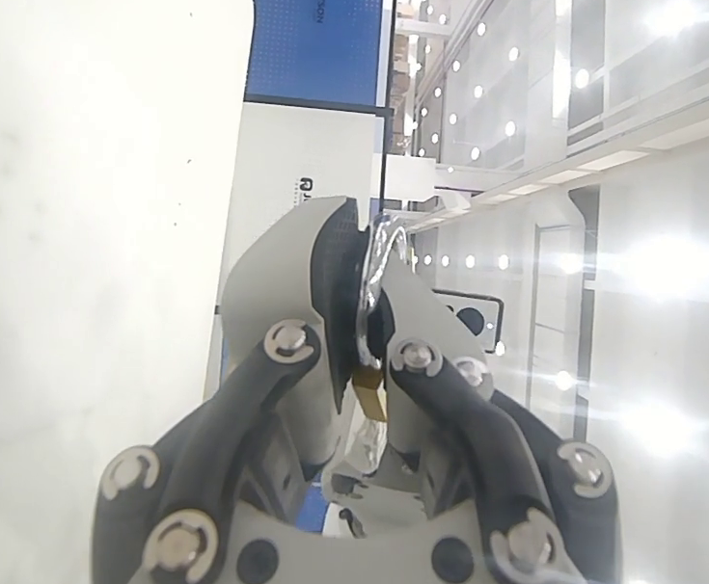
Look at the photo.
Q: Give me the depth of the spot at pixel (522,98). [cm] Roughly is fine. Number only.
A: 510
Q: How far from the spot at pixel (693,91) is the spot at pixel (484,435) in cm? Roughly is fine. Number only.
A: 486
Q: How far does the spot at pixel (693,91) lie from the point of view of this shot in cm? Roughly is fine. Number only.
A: 360
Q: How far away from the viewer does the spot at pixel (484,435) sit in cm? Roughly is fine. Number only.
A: 8
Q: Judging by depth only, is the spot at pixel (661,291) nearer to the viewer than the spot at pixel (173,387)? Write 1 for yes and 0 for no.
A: 0
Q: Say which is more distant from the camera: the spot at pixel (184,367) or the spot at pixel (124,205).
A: spot at pixel (184,367)
